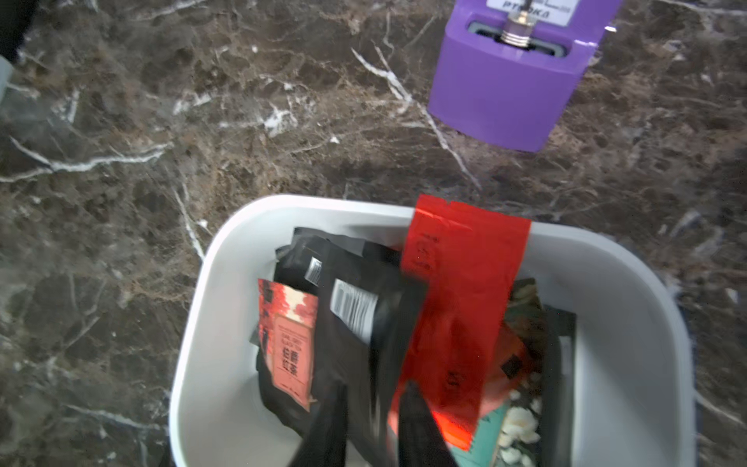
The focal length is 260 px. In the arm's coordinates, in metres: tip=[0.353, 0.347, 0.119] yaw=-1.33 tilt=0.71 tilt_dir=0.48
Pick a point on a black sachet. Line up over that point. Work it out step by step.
Black sachet: pixel (363, 324)
Going straight down, the gripper lands at: (380, 372)
Gap right in the picture ≈ -0.009 m
Gap up in the picture ≈ 0.020 m
Picture right, in the arm's axes = (cos(yaw), sin(yaw)) = (cos(-1.33), sin(-1.33)) = (0.238, -0.971)
Picture up, in the arm's axes = (-sin(yaw), cos(yaw)) = (0.971, 0.238)
Move = gap right × picture right + gap up × picture up = -0.009 × (0.238, -0.971) + 0.020 × (0.971, 0.238) = (0.017, 0.013) m
New position = tip + move = (0.353, 0.347) + (0.017, 0.013) = (0.370, 0.360) m
Distance to move = √(0.017² + 0.013²) = 0.021 m
Already lined up (within 0.02 m)? 0.021 ≥ 0.02, so no
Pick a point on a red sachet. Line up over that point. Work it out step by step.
Red sachet: pixel (464, 282)
Going straight down, the gripper lands at: (380, 372)
Gap right in the picture ≈ 0.039 m
Gap up in the picture ≈ 0.038 m
Picture right, in the arm's axes = (cos(yaw), sin(yaw)) = (cos(-1.33), sin(-1.33)) = (0.238, -0.971)
Picture up, in the arm's axes = (-sin(yaw), cos(yaw)) = (0.971, 0.238)
Move = gap right × picture right + gap up × picture up = 0.039 × (0.238, -0.971) + 0.038 × (0.971, 0.238) = (0.046, -0.029) m
New position = tip + move = (0.353, 0.347) + (0.046, -0.029) = (0.399, 0.318) m
Distance to move = √(0.046² + (-0.029)²) = 0.054 m
Already lined up (within 0.02 m)? 0.054 ≥ 0.02, so no
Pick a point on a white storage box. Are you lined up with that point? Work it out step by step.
White storage box: pixel (227, 258)
Going straight down, the gripper lands at: (380, 372)
Gap right in the picture ≈ -0.101 m
Gap up in the picture ≈ 0.054 m
Picture right, in the arm's axes = (cos(yaw), sin(yaw)) = (cos(-1.33), sin(-1.33)) = (0.238, -0.971)
Picture up, in the arm's axes = (-sin(yaw), cos(yaw)) = (0.971, 0.238)
Move = gap right × picture right + gap up × picture up = -0.101 × (0.238, -0.971) + 0.054 × (0.971, 0.238) = (0.028, 0.111) m
New position = tip + move = (0.353, 0.347) + (0.028, 0.111) = (0.381, 0.458) m
Distance to move = √(0.028² + 0.111²) = 0.114 m
Lined up (within 0.02 m)? 0.114 ≥ 0.02, so no
